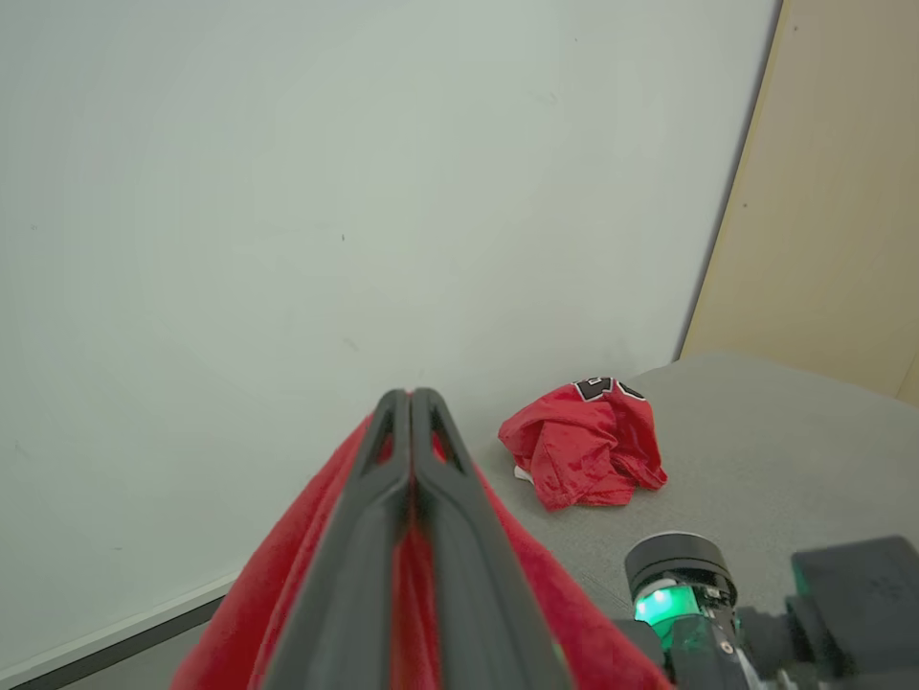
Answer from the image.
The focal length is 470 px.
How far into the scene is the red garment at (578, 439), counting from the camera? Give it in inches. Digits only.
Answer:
20.6
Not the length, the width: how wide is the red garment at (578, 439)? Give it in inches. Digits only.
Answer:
6.0
